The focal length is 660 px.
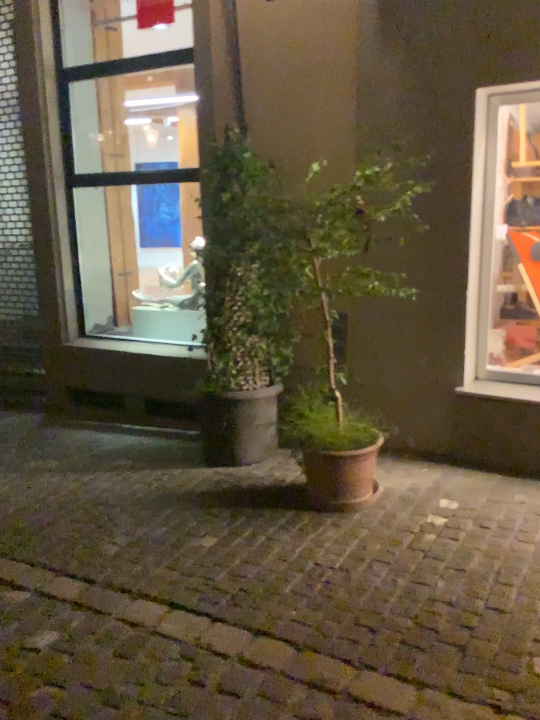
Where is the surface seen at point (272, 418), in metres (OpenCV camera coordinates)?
(0.02, 0.37, 4.13)

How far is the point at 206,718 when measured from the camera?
2.21m

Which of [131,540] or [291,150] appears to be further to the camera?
[291,150]

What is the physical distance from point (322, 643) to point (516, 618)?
77 centimetres

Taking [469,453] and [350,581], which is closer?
[350,581]

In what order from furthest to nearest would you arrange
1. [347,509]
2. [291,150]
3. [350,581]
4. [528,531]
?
[291,150] → [347,509] → [528,531] → [350,581]

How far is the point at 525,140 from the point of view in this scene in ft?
14.1

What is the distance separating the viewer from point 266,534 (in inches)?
132

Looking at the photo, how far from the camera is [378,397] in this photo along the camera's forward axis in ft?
14.5

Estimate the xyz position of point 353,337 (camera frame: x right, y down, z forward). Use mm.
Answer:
(568, -152, 4454)

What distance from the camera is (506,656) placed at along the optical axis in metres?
2.39

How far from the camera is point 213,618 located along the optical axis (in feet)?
8.94

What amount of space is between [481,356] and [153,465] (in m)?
2.25

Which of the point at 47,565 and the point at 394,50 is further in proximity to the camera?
the point at 394,50

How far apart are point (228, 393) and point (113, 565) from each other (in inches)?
55.8

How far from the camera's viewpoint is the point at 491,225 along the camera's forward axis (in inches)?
159

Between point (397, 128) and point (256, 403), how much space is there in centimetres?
191

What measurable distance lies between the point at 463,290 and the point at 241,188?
1511 mm

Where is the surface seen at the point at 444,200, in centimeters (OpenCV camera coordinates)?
(106, -97, 398)

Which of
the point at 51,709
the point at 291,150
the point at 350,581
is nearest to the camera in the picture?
the point at 51,709

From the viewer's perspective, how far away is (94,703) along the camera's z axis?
230cm

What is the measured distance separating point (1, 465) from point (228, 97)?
300cm

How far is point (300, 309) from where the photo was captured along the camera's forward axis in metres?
3.60
